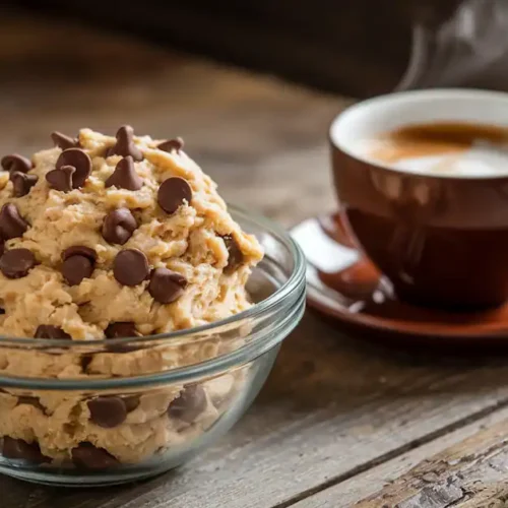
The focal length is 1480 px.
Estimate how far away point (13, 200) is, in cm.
41.1
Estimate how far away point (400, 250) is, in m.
0.501
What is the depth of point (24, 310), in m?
0.389
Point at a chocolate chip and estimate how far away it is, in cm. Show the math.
Position in the image: (92, 457)
Edge pixels: (71, 452), (119, 463)
Size in pixels = √((119 − 71)² + (463 − 452)²) = 49 px
True size ≈ 1.3 cm
Distance = focal length × true size / size in pixels = 1480 × 1.3 / 49 = 39.3 cm
